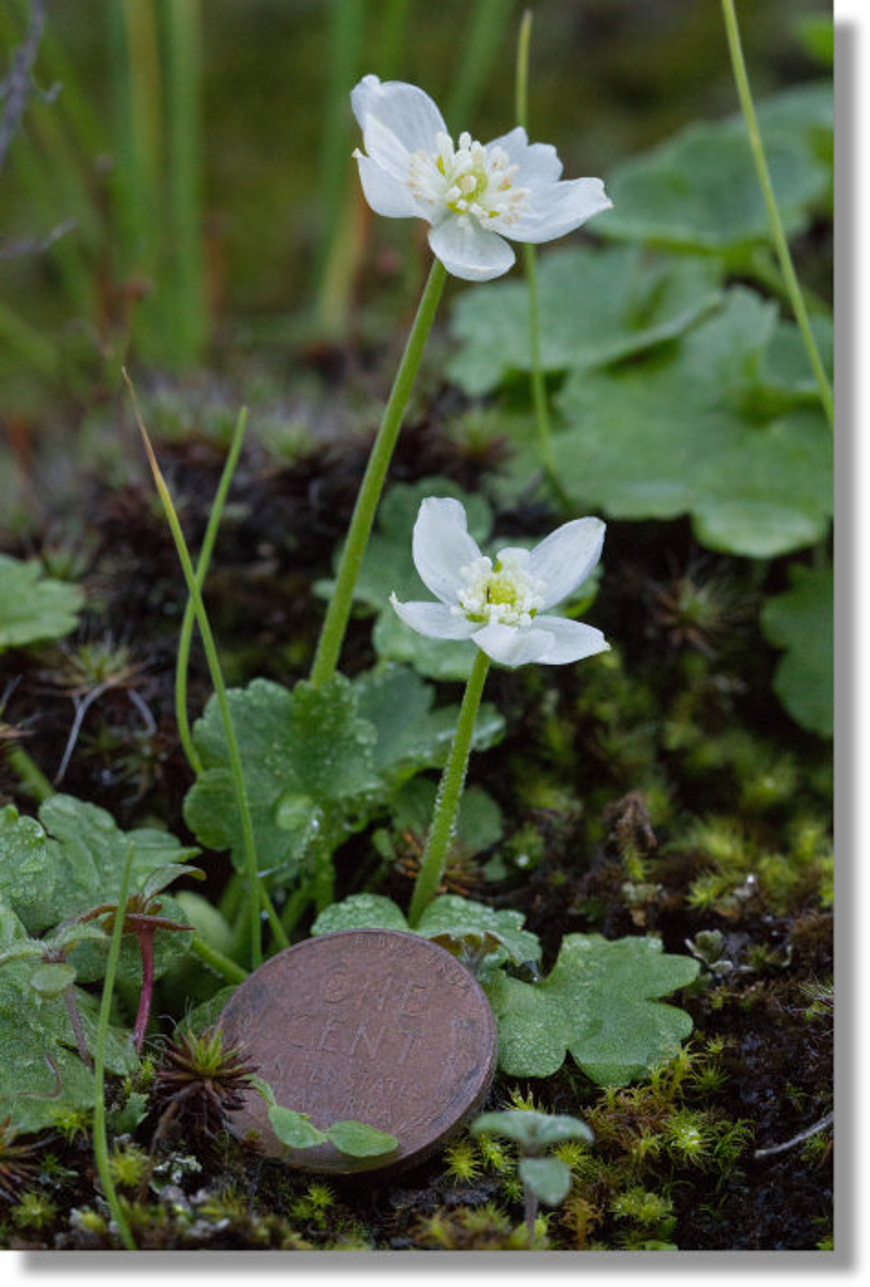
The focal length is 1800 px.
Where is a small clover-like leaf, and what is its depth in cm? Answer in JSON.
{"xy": [436, 923], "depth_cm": 13.2}
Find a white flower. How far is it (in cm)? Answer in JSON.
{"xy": [464, 182], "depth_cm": 12.2}
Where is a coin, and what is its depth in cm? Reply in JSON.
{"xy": [363, 1044], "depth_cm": 12.5}
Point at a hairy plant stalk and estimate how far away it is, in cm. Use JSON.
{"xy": [376, 484], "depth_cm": 13.1}
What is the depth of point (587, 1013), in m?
0.130
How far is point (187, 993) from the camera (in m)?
0.135
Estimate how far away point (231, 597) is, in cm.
16.6
